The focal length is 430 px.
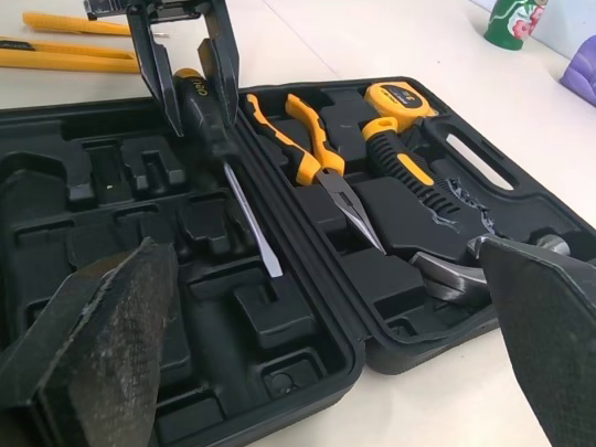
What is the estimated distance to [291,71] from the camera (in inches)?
16.53

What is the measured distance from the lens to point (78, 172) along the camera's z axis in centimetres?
24.6

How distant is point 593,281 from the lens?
68 mm

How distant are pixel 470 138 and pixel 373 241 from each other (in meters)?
0.149

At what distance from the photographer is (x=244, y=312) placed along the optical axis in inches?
7.86

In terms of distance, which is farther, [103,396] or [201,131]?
[201,131]

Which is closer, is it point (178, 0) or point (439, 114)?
point (178, 0)

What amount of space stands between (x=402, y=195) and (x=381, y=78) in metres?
0.154

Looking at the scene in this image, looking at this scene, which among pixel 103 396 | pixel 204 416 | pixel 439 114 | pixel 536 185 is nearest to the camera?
pixel 103 396

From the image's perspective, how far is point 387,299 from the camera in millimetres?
214

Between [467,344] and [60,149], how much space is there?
25.5 cm

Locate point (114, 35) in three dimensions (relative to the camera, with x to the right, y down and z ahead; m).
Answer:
(-0.176, -0.180, 0.410)

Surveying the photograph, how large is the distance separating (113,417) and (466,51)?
0.583 metres

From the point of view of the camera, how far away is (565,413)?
70 millimetres

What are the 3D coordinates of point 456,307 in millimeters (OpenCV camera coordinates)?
(83, 44, 230)

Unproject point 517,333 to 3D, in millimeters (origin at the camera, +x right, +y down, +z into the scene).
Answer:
(43, 21, 85)

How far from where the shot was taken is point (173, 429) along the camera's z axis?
169 mm

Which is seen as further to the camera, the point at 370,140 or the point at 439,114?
the point at 439,114

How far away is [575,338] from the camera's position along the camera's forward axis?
6.6 cm

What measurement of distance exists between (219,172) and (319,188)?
0.061 metres

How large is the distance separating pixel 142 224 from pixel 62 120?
0.337 feet

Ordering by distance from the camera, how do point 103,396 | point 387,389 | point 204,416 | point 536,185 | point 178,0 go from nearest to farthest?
point 103,396 < point 204,416 < point 387,389 < point 178,0 < point 536,185

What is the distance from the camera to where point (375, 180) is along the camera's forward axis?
10.79 inches
